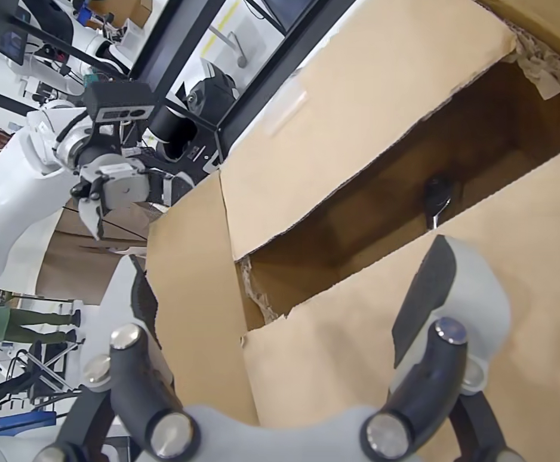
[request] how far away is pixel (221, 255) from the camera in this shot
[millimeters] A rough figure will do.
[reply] 263 millimetres
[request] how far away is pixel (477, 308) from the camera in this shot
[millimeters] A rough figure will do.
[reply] 72 millimetres
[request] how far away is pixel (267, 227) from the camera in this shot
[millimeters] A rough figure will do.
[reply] 235 millimetres
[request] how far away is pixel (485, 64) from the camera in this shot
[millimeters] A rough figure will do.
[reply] 138 millimetres
